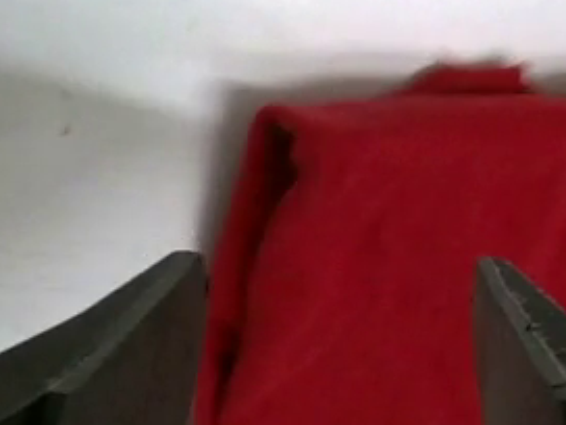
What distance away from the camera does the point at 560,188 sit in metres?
0.274

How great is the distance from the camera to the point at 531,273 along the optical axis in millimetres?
291

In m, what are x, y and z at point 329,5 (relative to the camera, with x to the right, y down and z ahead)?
(0.012, -0.053, 0.206)

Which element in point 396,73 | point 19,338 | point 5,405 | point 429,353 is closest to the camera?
point 5,405

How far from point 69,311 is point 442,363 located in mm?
143

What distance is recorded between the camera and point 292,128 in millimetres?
209

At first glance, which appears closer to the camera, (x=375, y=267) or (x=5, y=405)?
(x=5, y=405)

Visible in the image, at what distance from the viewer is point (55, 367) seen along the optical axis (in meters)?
0.094

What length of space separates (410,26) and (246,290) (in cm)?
8.7

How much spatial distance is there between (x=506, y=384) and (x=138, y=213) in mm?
119

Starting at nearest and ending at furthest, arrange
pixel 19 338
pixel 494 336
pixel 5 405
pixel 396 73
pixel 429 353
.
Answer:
pixel 5 405, pixel 494 336, pixel 19 338, pixel 396 73, pixel 429 353

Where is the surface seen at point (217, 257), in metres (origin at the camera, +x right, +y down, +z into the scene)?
(-0.017, 0.012, 0.226)

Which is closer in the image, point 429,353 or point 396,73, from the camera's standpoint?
point 396,73

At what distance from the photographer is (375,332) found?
264mm

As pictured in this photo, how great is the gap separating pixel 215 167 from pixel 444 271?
94 mm

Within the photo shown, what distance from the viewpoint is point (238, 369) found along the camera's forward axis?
24.1 centimetres

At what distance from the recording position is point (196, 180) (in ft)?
0.696

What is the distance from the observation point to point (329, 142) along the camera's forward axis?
0.209m

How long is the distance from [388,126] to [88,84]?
8.0 centimetres

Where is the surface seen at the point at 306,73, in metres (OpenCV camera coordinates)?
(0.007, -0.036, 0.214)

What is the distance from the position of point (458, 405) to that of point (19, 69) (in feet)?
0.710

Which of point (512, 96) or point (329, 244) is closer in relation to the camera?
point (329, 244)

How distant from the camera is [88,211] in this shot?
7.85 inches
